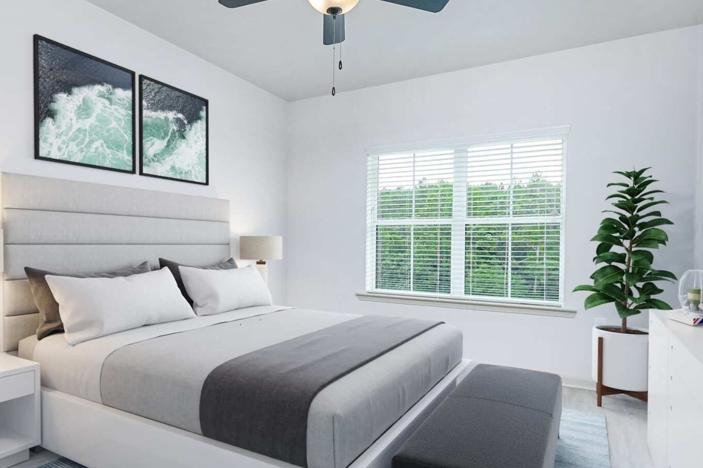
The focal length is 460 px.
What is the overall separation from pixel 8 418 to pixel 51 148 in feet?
5.28

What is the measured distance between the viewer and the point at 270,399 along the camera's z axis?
1.63m

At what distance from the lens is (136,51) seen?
3.41 m

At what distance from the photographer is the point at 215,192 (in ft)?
13.7

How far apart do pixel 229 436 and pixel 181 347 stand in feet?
1.98

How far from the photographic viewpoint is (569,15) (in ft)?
10.9

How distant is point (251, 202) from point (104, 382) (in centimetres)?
276

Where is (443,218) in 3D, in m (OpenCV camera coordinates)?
(0.85, -0.14, 4.39)

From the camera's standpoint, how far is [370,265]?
4.71 meters

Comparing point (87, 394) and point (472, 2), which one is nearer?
point (87, 394)

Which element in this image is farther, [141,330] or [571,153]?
[571,153]

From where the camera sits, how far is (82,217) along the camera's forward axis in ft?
9.59

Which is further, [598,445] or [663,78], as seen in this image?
[663,78]

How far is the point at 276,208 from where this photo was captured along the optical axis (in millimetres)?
4995

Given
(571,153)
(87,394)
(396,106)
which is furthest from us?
(396,106)

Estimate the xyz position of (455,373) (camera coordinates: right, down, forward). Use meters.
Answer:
(0.60, 0.83, 2.73)

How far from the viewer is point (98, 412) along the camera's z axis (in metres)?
2.02

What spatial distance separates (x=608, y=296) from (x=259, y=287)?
2.53 meters

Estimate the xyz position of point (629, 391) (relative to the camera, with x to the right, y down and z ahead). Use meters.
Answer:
(1.88, 1.07, 3.22)

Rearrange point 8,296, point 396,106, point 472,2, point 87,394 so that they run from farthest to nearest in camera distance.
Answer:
1. point 396,106
2. point 472,2
3. point 8,296
4. point 87,394

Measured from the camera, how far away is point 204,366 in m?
1.87

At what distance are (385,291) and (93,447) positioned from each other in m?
3.02

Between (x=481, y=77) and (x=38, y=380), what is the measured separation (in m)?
3.96
